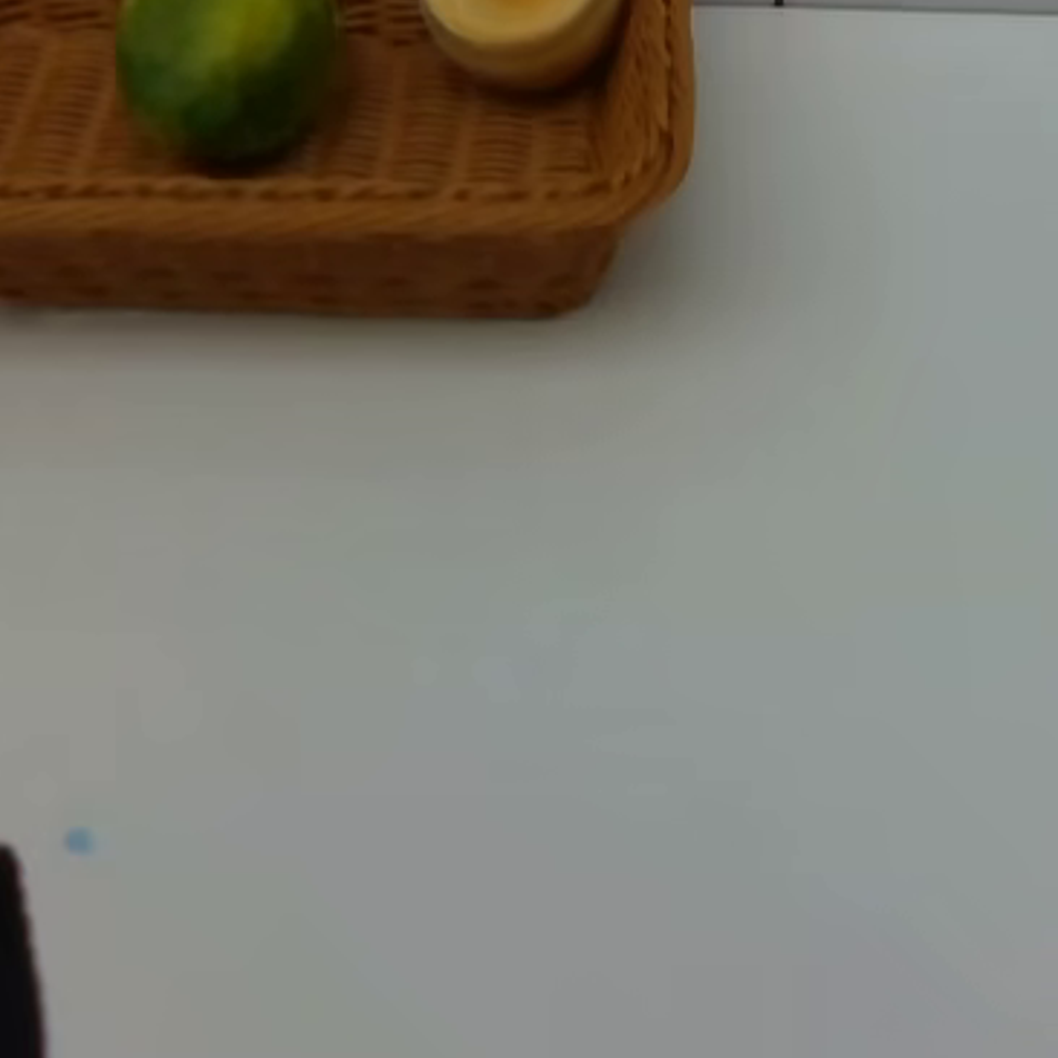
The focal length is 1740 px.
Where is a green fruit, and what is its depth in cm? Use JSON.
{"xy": [229, 39], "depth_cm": 53.6}
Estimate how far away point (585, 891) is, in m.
0.41
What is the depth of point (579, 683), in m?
0.45
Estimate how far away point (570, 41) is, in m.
0.56
